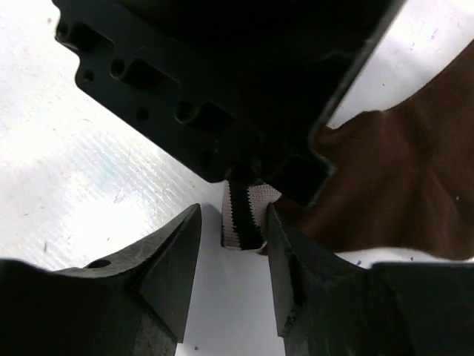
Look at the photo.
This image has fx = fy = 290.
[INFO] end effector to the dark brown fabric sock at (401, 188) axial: 19 millimeters
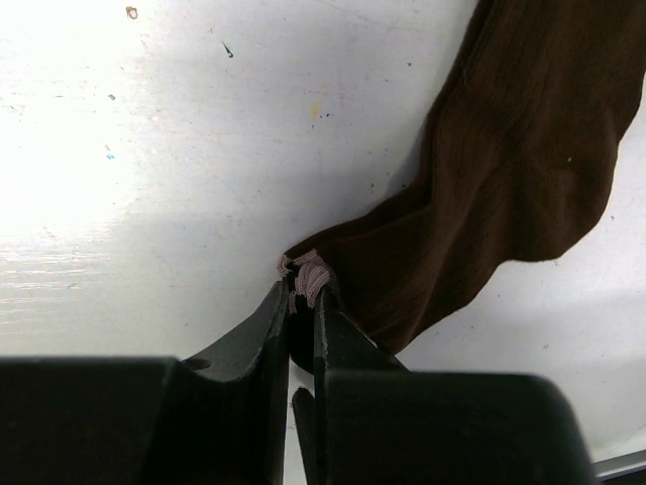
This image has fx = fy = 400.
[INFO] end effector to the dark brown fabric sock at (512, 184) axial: 41 millimeters
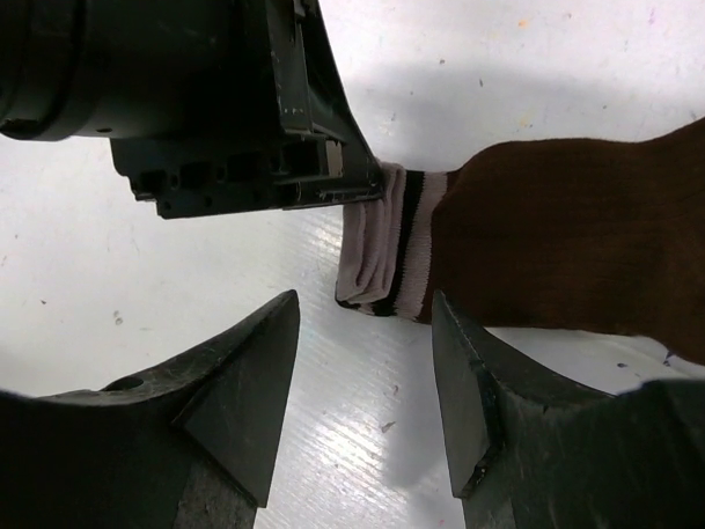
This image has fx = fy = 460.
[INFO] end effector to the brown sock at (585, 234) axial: 39 millimeters
